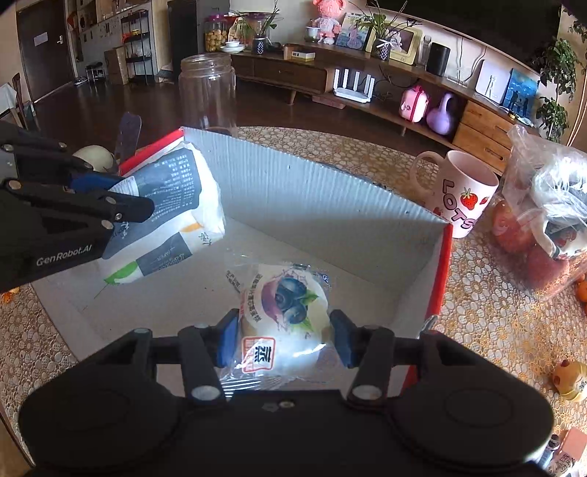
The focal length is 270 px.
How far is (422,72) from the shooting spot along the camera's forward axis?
3.922 feet

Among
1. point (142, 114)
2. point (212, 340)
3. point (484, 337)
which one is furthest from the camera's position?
point (142, 114)

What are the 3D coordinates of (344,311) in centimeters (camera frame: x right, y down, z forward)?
(5.2, 5.6, 24.6)

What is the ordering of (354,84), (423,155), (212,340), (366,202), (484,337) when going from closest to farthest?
(212,340) → (366,202) → (484,337) → (423,155) → (354,84)

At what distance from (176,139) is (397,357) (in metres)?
0.274

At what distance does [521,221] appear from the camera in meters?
0.251

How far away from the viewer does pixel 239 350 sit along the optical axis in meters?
0.122

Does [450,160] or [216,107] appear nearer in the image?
[216,107]

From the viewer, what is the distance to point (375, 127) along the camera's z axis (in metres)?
1.553

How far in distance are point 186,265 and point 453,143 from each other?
1.523 meters

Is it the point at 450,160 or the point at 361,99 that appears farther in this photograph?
the point at 361,99

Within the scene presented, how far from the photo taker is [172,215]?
0.619 feet

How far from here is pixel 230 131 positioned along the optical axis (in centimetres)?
29.5

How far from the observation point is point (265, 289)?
0.457ft

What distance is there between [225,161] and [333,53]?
1657 mm

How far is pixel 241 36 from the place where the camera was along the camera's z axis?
1.581 metres

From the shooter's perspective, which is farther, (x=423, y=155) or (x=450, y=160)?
(x=423, y=155)

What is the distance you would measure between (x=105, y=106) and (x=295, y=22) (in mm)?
1867

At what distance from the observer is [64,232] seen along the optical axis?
84 mm

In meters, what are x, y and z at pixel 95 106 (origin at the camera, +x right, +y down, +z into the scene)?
(-1.949, -1.463, 1.967)

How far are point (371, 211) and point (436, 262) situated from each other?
6.8 cm

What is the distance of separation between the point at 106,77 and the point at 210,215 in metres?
3.897

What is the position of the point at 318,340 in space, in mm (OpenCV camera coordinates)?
(15, 45, 130)
